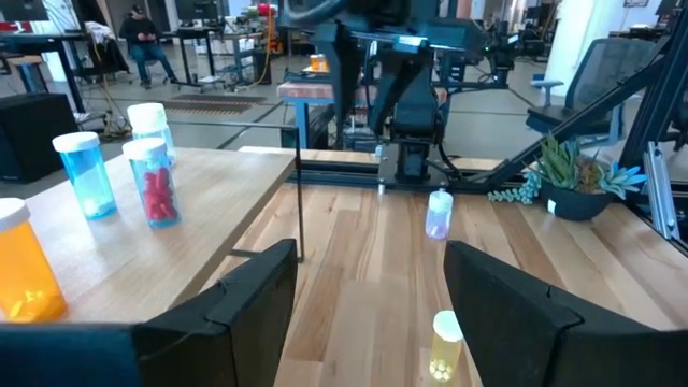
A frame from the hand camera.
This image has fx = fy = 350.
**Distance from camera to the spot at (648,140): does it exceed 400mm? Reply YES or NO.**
YES.

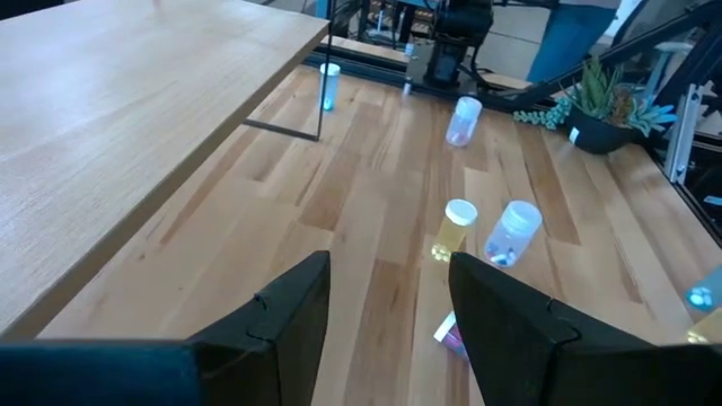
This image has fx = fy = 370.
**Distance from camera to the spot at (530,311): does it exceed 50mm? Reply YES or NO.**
YES.

